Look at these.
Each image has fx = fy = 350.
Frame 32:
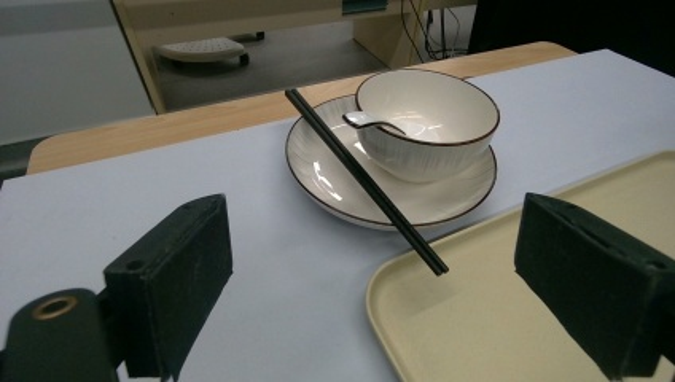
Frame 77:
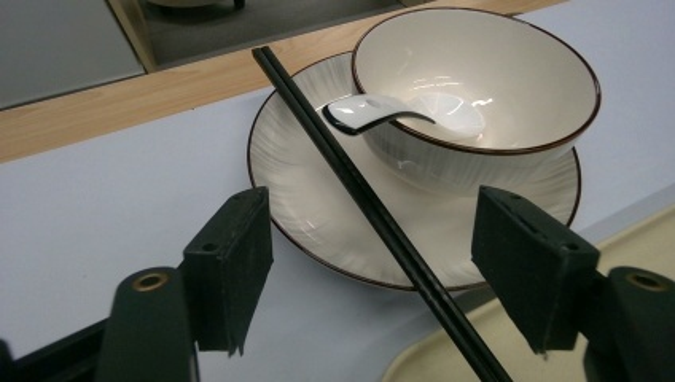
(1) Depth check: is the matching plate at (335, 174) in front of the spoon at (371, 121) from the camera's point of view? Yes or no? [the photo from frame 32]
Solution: no
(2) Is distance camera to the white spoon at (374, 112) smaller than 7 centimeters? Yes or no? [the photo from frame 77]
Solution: no
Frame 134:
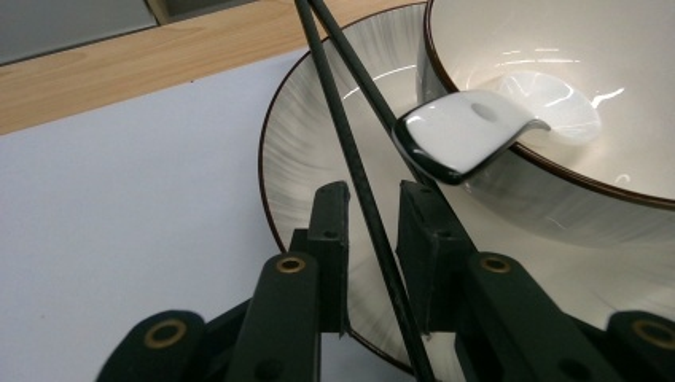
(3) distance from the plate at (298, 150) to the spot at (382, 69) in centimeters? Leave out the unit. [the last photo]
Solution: 6.4
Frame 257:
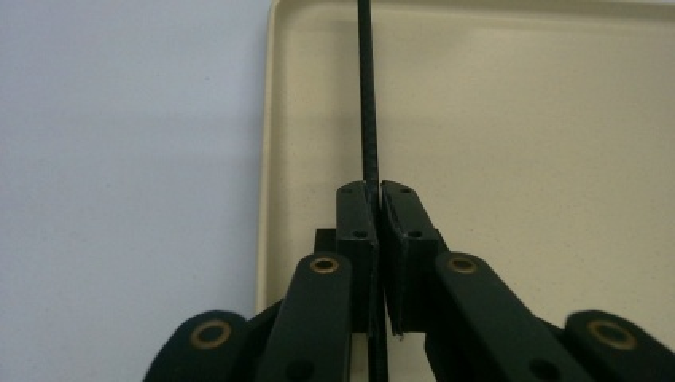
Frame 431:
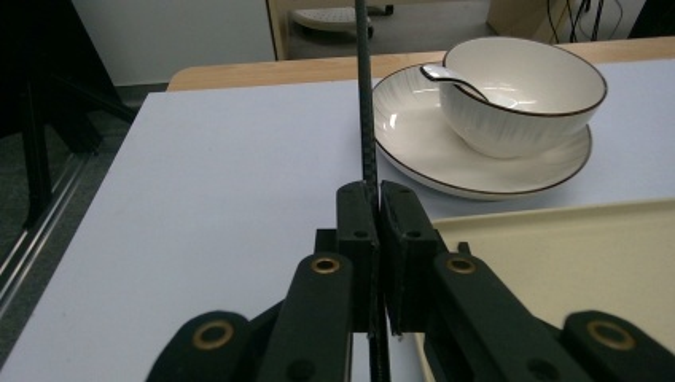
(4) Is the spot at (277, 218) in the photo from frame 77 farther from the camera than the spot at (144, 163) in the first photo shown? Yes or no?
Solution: no
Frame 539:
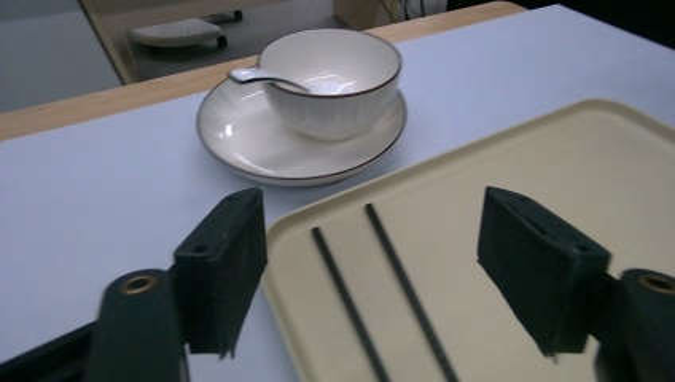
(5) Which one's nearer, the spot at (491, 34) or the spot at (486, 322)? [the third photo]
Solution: spot at (486, 322)
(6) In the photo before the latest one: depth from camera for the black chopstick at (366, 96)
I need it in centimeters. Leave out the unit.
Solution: 13.6
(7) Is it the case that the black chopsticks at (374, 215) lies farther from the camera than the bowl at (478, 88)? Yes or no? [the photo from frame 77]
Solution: no
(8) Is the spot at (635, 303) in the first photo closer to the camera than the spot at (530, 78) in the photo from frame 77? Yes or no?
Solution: yes
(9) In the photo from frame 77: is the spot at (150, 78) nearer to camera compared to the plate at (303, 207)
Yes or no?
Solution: no
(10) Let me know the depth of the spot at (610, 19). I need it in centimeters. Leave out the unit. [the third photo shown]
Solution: 12.9
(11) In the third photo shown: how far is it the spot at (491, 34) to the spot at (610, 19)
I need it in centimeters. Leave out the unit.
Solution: 4.5
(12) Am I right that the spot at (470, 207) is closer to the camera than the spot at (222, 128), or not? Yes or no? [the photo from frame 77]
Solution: yes
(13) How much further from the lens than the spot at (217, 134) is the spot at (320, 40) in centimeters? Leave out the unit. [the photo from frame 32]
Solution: 156.8
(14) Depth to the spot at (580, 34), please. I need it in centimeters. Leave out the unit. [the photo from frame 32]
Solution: 94.8
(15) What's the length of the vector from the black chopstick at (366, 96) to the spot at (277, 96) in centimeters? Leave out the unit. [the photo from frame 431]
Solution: 25.3
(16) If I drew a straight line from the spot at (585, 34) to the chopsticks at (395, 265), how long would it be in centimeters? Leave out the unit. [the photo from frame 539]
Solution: 47.6
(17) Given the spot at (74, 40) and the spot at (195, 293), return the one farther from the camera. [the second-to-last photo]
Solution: spot at (74, 40)
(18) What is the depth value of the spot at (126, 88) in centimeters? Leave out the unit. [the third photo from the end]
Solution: 14.4
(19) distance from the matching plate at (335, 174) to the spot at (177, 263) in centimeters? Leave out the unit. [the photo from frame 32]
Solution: 24.1
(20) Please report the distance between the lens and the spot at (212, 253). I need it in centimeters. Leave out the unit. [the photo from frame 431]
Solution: 23.5
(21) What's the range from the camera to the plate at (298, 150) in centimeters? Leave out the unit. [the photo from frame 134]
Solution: 14.9
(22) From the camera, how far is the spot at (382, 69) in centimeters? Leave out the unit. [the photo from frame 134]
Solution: 17.3
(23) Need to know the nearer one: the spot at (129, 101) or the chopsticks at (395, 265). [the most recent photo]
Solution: chopsticks at (395, 265)
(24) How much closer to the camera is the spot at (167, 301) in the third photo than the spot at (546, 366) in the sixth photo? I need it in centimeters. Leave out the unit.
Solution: 5.0
